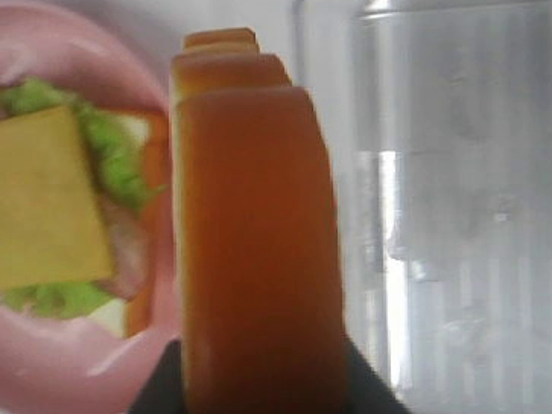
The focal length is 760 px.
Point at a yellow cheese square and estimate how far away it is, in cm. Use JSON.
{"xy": [19, 174], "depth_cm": 35.2}
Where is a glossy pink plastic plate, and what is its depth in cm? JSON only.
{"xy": [52, 372], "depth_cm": 39.4}
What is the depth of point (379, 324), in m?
0.325
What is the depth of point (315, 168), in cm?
8.8
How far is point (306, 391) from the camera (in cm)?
8.7
